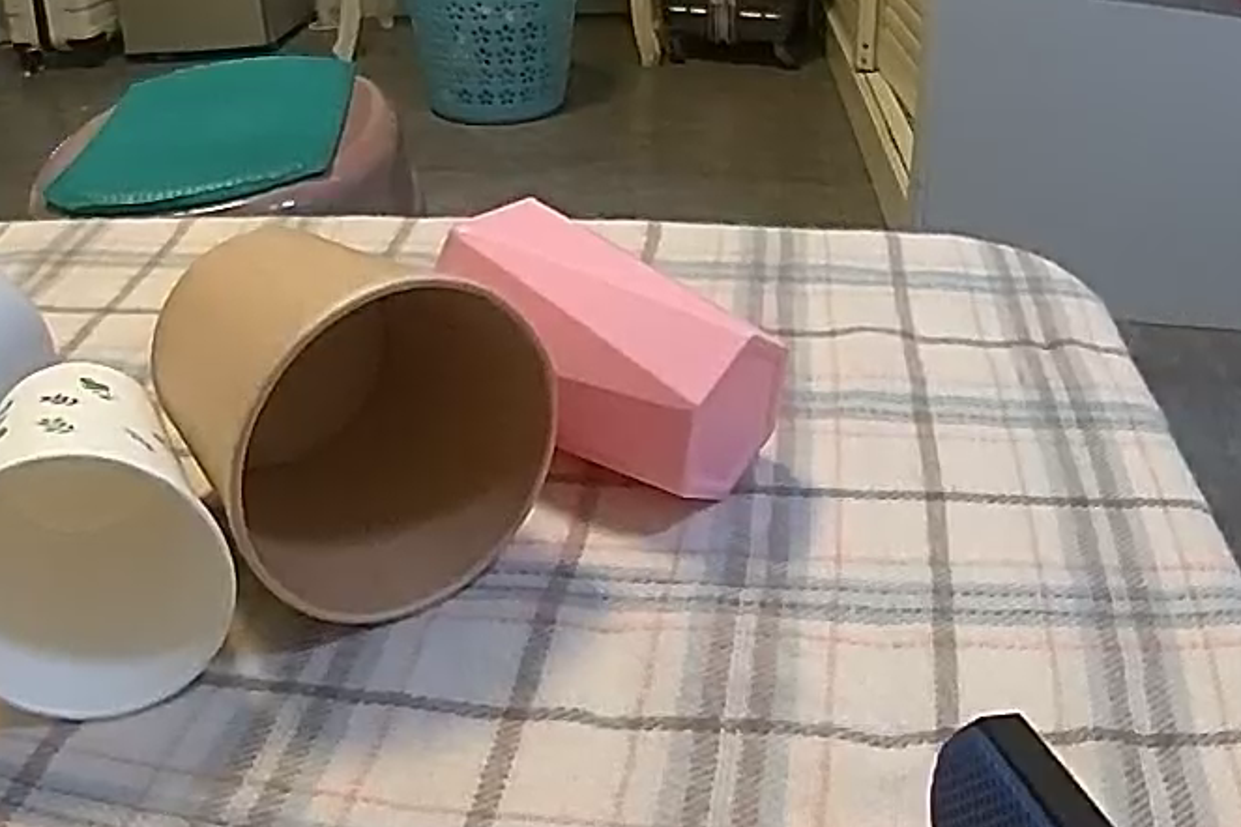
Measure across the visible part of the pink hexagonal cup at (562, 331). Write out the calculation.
Physical size ≈ 10.7 cm
Endpoints: (438, 260), (761, 446)
Size in pixels = √((761 - 438)² + (446 - 260)²) = 373 px
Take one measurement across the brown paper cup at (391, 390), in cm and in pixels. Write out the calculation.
Physical size ≈ 8.5 cm
Endpoints: (212, 481), (526, 322)
Size in pixels = √((526 - 212)² + (481 - 322)²) = 352 px
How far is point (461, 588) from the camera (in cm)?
29.4
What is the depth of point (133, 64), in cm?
280.5
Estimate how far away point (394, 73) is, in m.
2.470
